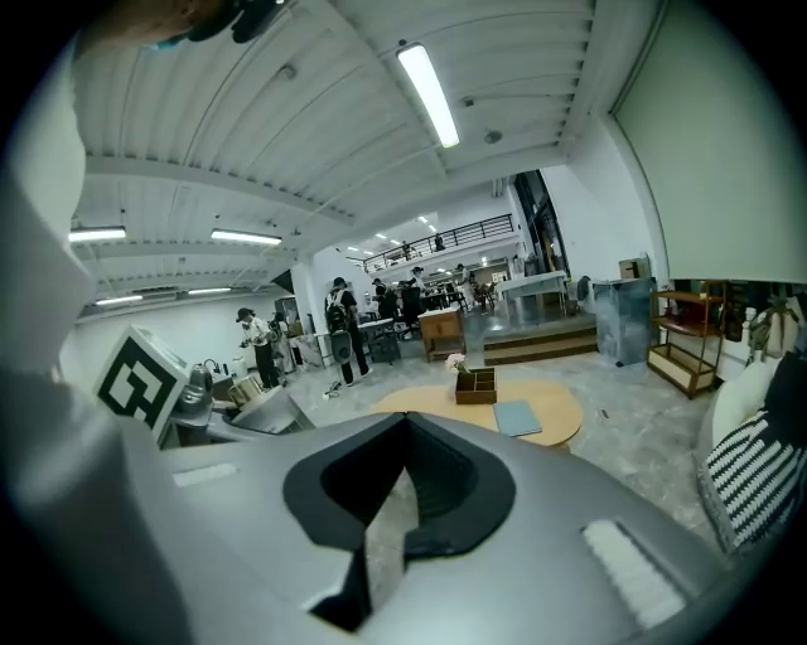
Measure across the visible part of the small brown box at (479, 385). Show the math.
True span ≈ 20.0 cm
Edge pixels: (455, 385), (496, 385)
Span in pixels = 496 − 455 = 41 px
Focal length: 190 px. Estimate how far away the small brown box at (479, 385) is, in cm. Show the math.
Distance from the camera = focal length × true span / span in pixels = 190 × 20.0 / 41 = 92.7 cm
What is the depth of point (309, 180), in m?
1.97
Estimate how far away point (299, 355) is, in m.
3.99
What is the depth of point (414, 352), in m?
3.31
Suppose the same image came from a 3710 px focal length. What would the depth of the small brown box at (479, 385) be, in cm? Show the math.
Distance from the camera = focal length × true span / span in pixels = 3710 × 20.0 / 41 = 1809.8 cm
